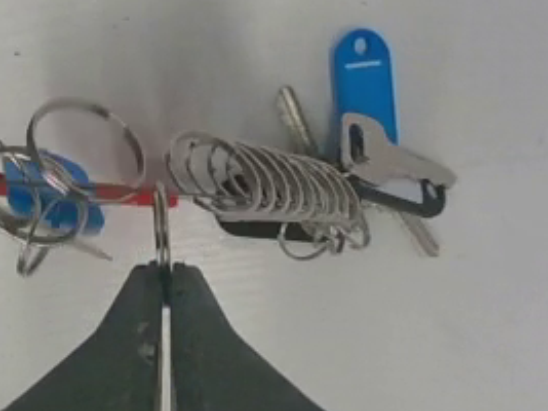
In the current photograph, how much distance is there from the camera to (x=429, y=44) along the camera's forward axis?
284mm

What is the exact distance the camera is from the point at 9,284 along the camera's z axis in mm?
276

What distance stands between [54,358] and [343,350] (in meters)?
0.11

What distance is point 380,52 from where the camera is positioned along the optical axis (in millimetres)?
279

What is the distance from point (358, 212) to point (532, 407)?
0.362ft

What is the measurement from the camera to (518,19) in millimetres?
288

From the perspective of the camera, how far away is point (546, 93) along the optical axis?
0.30 metres

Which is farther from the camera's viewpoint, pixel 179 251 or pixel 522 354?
pixel 522 354

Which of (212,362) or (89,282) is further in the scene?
(89,282)

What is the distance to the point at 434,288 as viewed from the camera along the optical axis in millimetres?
304

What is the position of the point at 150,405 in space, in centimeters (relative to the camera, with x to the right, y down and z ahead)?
(-1.3, 2.1, 8.5)

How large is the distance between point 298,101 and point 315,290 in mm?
69

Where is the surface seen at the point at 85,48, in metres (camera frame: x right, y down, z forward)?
(-0.063, -0.053, 0.263)

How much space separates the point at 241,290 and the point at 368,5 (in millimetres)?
109

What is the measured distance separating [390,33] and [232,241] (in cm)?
9.1

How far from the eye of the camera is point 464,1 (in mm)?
283

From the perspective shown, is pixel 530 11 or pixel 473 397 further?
pixel 473 397

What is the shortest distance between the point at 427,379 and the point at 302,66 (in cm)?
12.7

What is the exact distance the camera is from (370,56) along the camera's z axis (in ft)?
0.91

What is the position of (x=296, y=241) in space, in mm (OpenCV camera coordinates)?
(7, 13, 289)

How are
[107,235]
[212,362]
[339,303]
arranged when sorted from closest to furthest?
[212,362] → [107,235] → [339,303]

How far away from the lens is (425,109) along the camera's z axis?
289 millimetres

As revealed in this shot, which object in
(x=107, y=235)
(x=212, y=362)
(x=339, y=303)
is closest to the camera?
(x=212, y=362)
